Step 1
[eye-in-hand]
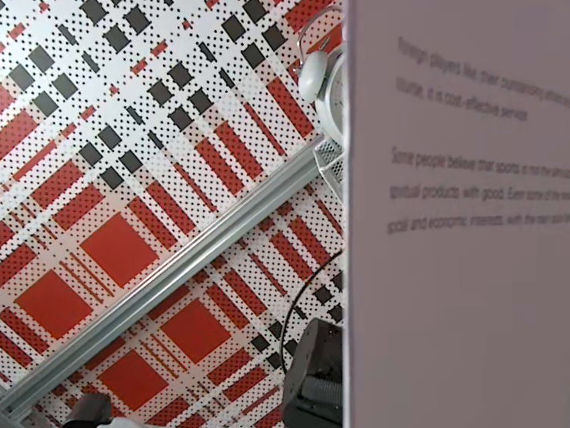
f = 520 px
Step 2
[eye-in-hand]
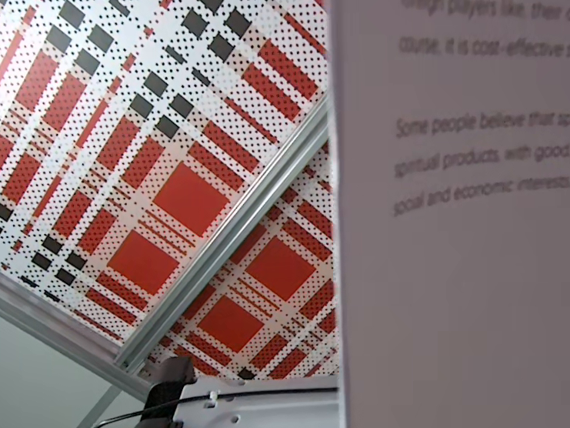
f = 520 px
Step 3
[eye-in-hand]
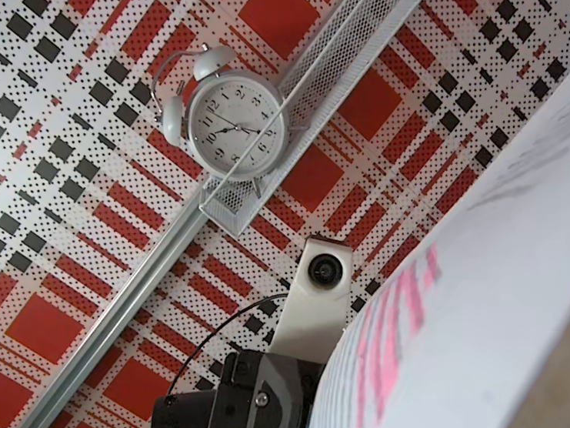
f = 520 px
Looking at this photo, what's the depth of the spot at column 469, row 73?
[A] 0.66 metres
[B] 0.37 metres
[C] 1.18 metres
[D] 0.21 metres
[A]
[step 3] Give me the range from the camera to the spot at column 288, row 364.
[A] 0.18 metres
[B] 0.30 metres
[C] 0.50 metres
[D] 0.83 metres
[B]
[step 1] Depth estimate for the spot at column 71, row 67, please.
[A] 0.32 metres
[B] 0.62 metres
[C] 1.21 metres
[B]
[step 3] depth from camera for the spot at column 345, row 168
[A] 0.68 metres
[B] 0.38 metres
[A]
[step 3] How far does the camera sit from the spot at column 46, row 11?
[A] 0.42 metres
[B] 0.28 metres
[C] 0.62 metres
[C]
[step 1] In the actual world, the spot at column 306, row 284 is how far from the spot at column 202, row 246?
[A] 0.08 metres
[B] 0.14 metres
[B]
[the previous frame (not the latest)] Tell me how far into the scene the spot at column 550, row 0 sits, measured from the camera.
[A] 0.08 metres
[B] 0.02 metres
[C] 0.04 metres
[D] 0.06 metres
[A]
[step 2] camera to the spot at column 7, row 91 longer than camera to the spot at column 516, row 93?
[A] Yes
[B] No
[A]
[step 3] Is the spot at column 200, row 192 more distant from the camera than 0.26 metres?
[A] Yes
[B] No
[A]
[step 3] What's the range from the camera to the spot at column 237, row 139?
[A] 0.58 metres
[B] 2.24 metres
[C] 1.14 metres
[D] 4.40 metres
[A]
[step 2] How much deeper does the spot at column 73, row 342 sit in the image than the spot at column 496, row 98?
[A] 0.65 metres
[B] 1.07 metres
[A]
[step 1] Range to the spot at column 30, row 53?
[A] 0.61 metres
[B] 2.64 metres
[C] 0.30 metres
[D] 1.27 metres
[A]
